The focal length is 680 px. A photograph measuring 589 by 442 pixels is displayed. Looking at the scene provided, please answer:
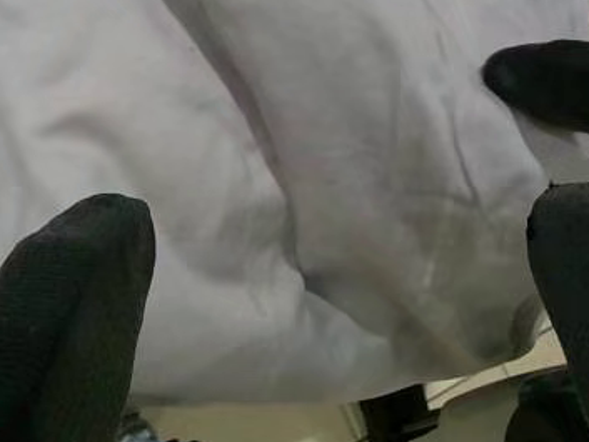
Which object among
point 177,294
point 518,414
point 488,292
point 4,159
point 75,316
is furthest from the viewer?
point 518,414

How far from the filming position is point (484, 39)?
243 millimetres

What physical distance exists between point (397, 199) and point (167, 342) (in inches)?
3.77

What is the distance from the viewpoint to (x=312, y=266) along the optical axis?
27.3cm

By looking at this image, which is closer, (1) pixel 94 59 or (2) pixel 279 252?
(1) pixel 94 59

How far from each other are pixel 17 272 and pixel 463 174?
19.0cm

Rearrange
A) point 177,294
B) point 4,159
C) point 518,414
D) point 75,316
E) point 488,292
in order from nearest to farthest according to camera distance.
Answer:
point 75,316
point 4,159
point 177,294
point 488,292
point 518,414

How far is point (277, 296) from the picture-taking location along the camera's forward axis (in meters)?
0.27

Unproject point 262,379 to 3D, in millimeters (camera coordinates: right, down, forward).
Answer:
(-13, 64, 284)

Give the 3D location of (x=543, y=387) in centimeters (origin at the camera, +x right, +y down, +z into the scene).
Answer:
(14.9, 10.0, 41.6)

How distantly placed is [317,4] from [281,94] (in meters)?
0.03

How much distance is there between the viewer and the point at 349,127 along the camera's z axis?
0.23 m

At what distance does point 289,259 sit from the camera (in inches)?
10.32

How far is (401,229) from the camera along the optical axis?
0.26m

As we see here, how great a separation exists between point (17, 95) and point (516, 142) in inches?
6.45

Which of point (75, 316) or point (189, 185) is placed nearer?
point (75, 316)

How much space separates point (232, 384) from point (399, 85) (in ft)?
0.45

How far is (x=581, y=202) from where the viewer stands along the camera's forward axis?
0.09 metres

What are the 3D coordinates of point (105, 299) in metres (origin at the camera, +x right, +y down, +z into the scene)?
(-0.022, 0.009, 0.080)

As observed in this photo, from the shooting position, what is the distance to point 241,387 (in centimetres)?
28.2

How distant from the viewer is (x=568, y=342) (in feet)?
0.30

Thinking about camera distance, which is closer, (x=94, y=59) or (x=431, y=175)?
(x=94, y=59)
